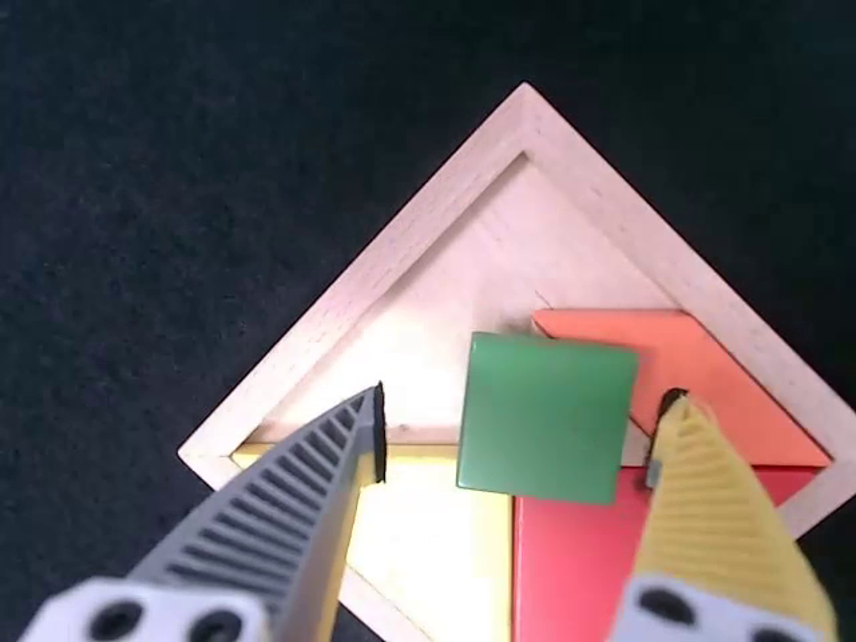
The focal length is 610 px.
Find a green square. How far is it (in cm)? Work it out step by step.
Position in the image: (549, 401)
Opposite edges: (464, 408), (626, 427)
Span in the image = √((626 - 464)² + (427 - 408)²) = 163 px
Real span ≈ 3.4 cm
Distance = focal length · real span / span in the image = 610 · 3.4 / 163 = 12.7 cm
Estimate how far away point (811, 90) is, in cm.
12.2
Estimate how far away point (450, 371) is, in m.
0.14
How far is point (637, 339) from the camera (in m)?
0.14
